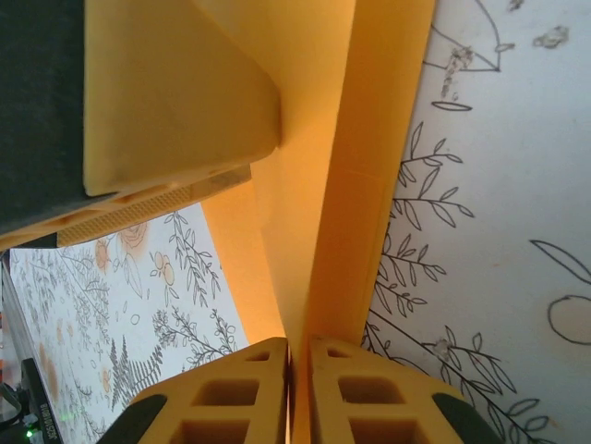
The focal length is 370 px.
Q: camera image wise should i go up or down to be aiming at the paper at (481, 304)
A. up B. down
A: A.
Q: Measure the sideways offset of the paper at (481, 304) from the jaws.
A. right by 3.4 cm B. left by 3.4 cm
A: A.
